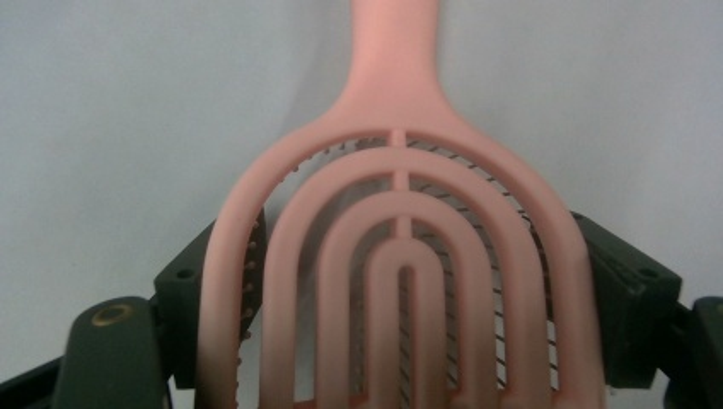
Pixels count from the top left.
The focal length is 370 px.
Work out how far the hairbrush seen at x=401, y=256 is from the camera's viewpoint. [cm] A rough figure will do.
6 centimetres.
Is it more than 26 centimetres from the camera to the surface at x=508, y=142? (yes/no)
No.
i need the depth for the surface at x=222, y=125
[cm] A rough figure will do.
11 centimetres.
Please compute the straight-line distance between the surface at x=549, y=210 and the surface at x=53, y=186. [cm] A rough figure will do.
13 centimetres.
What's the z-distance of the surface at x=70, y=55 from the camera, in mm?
110 millimetres.
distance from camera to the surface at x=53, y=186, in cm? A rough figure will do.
11 centimetres.
